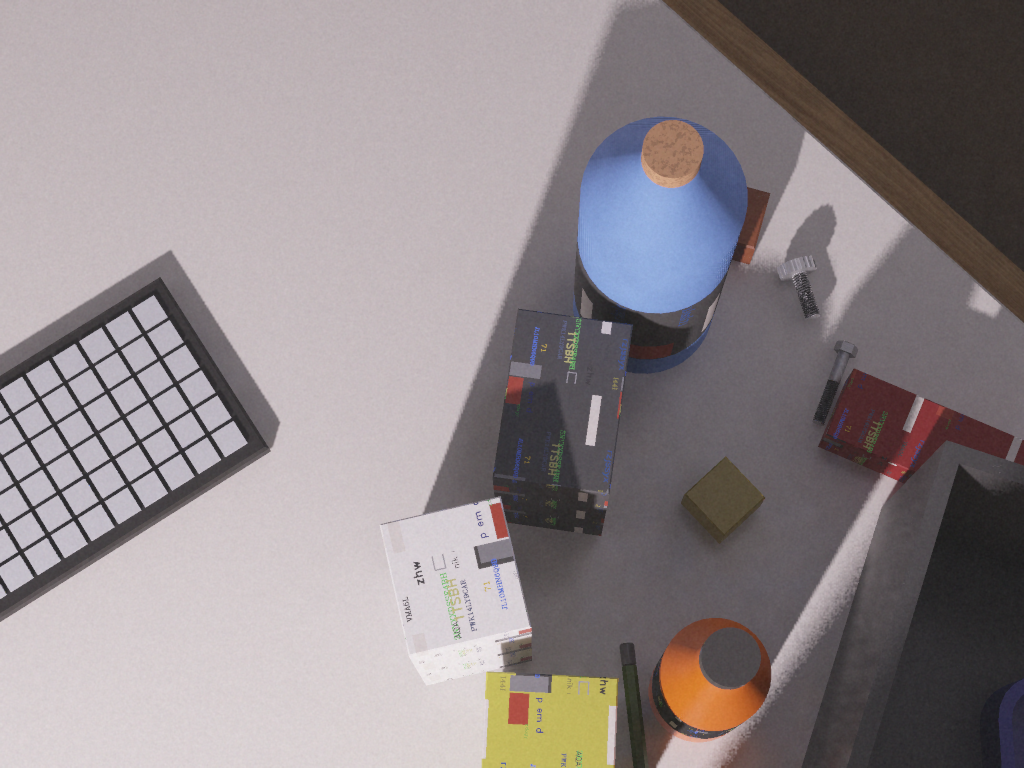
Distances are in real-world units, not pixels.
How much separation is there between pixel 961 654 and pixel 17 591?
0.572m

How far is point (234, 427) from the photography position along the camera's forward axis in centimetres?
136.3

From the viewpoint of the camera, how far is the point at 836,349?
1379mm

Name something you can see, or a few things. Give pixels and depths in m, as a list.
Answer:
- box [561,421]: 1.220 m
- bolt [801,282]: 1.380 m

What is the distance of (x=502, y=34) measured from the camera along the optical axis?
1434 millimetres

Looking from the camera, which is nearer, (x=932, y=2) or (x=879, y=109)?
(x=932, y=2)

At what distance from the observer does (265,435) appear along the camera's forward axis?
137.9 cm

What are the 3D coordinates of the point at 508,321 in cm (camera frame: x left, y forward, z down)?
(0.2, 139.3, -3.9)

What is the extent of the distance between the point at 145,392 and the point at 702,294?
36.7 centimetres

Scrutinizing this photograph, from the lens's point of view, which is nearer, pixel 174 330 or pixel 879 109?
pixel 174 330

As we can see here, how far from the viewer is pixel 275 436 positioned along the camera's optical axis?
1.379 m

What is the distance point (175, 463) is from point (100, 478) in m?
0.046

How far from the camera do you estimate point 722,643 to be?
1119 mm

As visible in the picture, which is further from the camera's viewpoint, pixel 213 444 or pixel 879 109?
pixel 879 109

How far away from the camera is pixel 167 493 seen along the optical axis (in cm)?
135.8

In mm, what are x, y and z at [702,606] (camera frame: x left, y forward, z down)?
(-116, 1354, 136)

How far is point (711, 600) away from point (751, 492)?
74mm

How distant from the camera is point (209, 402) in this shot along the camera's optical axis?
1367 mm
